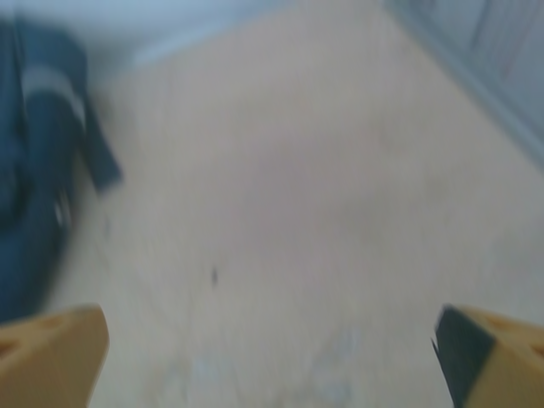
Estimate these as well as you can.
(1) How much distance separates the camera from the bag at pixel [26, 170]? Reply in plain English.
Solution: The image puts the bag at pixel [26, 170] at a depth of 22.8 cm.
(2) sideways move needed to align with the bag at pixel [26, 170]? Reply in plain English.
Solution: The TCP must translate sideways to align with the bag at pixel [26, 170], by 17.0 cm to the left.
